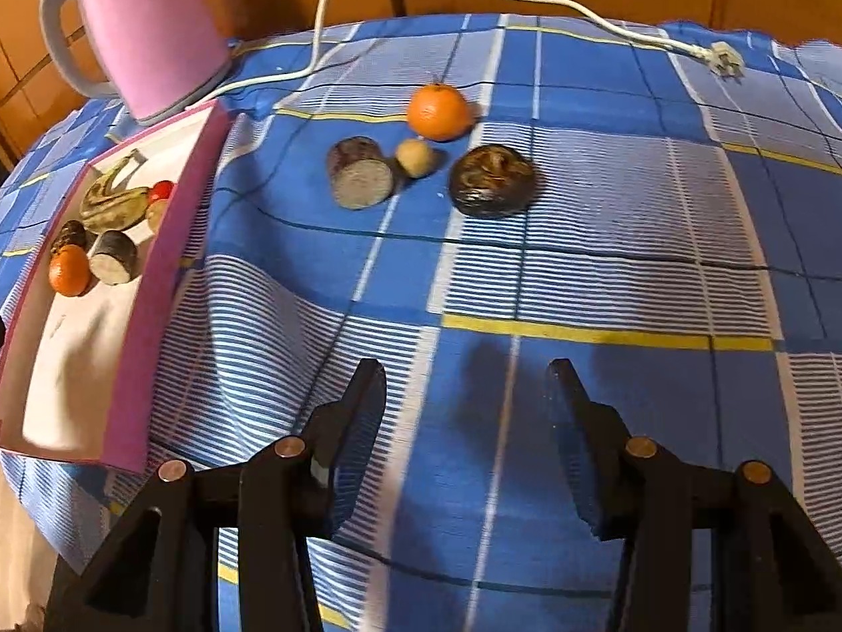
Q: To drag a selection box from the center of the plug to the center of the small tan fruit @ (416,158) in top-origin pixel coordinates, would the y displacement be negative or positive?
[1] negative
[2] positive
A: 2
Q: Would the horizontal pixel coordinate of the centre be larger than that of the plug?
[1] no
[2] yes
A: 1
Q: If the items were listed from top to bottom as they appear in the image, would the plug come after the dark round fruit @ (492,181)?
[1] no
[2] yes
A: 1
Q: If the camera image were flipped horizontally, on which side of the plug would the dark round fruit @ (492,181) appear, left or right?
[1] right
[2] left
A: 1
